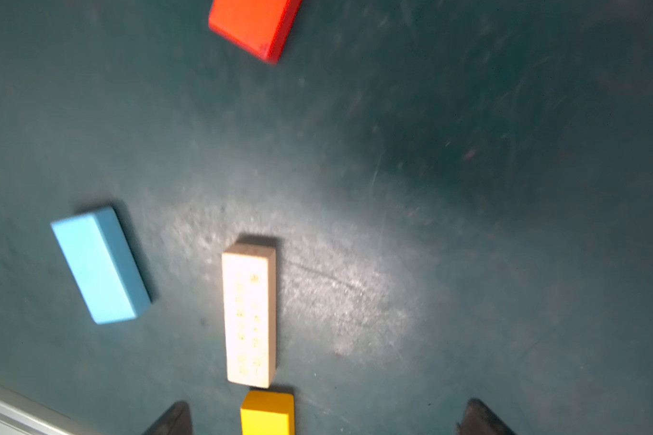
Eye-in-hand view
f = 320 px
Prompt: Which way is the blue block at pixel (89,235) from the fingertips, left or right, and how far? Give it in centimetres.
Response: Roughly 12.1 centimetres to the left for the blue block at pixel (89,235).

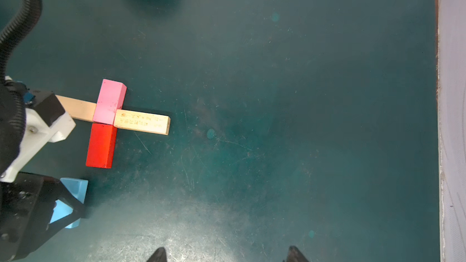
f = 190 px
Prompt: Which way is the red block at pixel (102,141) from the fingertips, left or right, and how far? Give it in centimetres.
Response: Roughly 17.5 centimetres to the left for the red block at pixel (102,141).

